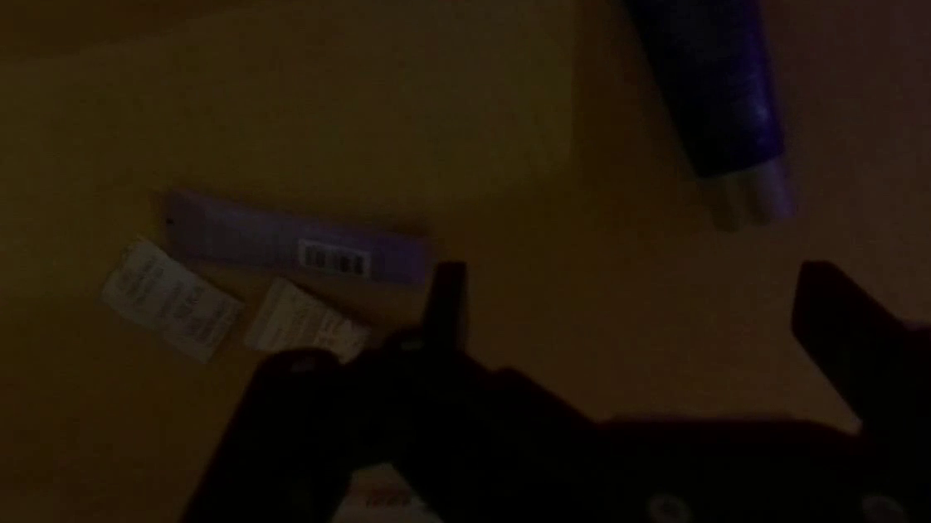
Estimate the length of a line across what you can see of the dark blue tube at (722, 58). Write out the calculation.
Physical span ≈ 3.8 cm
Opposite edges: (657, 85), (766, 40)
Apparent span = √((766 - 657)² + (85 - 40)²) = 118 px
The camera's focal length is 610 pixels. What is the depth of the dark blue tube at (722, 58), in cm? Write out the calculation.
Depth = focal length × physical span / apparent span = 610 × 3.8 / 118 = 19.6 cm
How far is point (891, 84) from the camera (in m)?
0.226
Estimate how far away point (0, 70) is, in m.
0.228
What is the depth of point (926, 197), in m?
0.239
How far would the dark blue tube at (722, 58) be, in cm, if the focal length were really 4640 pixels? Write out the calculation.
Depth = focal length × physical span / apparent span = 4640 × 3.8 / 118 = 149.4 cm
